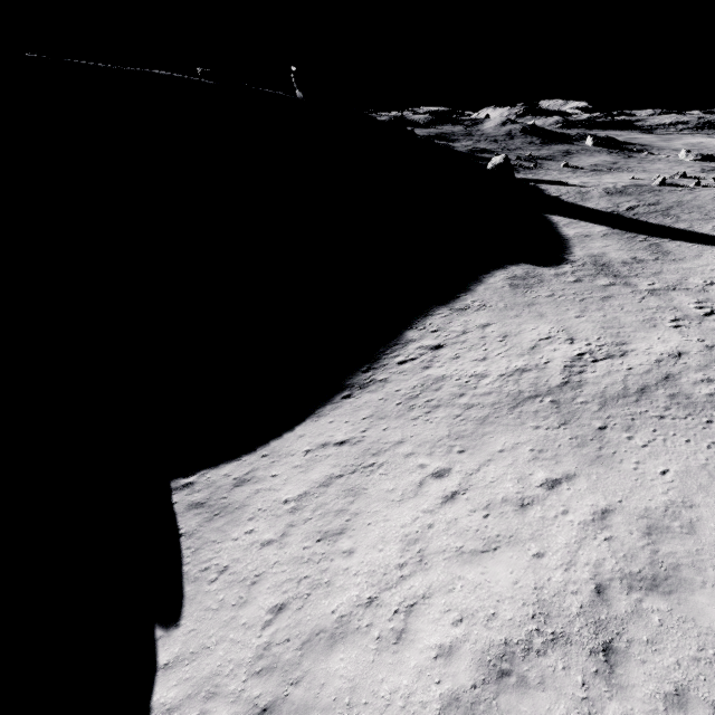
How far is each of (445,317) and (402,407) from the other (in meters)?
8.85

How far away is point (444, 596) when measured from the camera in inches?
349

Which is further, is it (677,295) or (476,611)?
(677,295)

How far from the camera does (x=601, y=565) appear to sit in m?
9.01

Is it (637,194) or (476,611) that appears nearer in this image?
(476,611)

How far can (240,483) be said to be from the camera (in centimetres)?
1270

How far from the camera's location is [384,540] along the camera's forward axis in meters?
10.4

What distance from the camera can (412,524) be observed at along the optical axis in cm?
1073

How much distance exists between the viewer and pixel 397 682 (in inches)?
295

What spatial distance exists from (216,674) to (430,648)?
15.7ft

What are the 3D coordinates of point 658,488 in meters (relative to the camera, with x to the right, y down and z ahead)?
(8.99, 3.92, 10.68)

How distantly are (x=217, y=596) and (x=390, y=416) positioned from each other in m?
8.71

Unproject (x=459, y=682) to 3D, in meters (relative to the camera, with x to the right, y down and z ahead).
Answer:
(2.11, 6.68, 7.36)

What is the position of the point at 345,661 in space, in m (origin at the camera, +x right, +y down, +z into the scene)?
(-0.26, 6.74, 7.91)

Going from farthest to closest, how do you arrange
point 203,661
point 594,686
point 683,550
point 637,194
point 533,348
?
1. point 637,194
2. point 533,348
3. point 683,550
4. point 203,661
5. point 594,686

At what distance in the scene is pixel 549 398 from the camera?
15.0m

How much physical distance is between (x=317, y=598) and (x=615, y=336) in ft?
61.9

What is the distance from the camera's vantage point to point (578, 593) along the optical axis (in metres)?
8.52

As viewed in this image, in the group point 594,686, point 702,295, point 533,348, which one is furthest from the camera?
point 702,295

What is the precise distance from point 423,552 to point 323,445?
5673 millimetres

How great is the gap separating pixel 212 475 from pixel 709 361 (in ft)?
71.5

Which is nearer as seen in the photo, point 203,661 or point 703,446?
point 203,661

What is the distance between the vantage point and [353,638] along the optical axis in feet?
27.2
